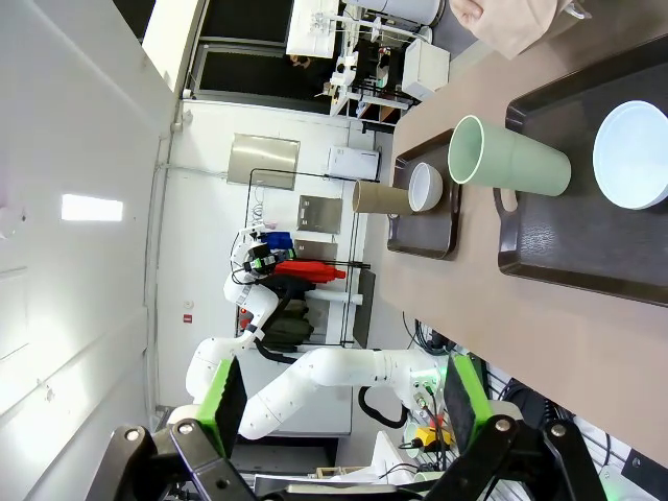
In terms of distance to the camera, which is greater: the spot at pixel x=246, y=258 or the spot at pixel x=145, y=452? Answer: the spot at pixel x=246, y=258
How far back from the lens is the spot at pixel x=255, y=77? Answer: approximately 469.1 cm
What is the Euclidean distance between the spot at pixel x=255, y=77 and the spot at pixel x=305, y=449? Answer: approximately 547.4 cm
